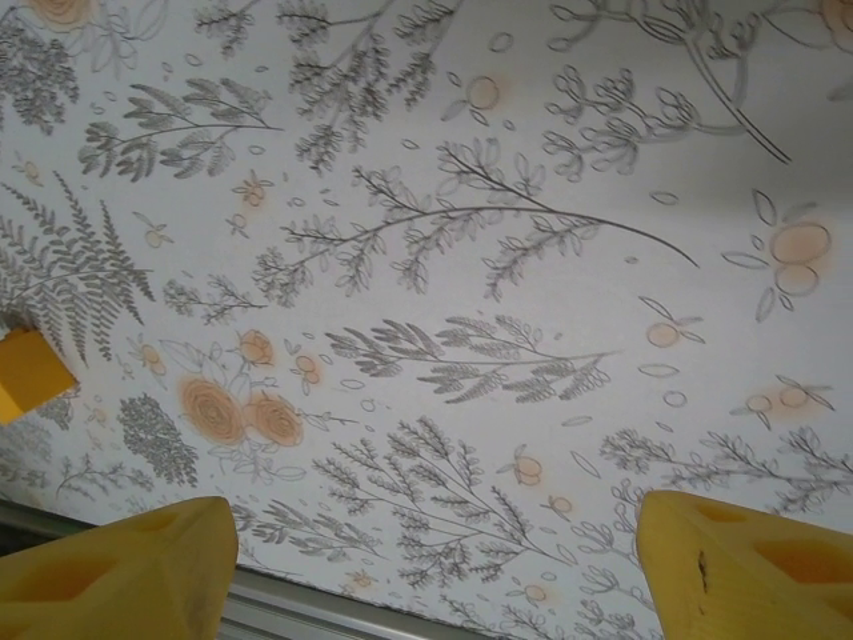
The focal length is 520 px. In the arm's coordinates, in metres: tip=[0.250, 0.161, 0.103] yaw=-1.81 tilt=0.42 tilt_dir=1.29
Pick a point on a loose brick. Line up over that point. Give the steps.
Loose brick: pixel (27, 375)
Where the gripper would land: (547, 320)
Gap right in the image ≈ -0.277 m
Gap up in the image ≈ -0.070 m
Image right, in the arm's axes = (cos(yaw), sin(yaw)) = (cos(-1.81), sin(-1.81)) = (-0.237, -0.972)
Image up, in the arm's axes = (-sin(yaw), cos(yaw)) = (0.972, -0.237)
Move = gap right × image right + gap up × image up = -0.277 × (-0.237, -0.972) + (-0.070) × (0.972, -0.237) = (-0.002, 0.286) m
New position = tip + move = (0.250, 0.161) + (-0.002, 0.286) = (0.248, 0.447) m
Length of the move = √((-0.002)² + 0.286²) = 0.286 m
Already lined up (within 0.02 m)? 0.286 ≥ 0.02, so no
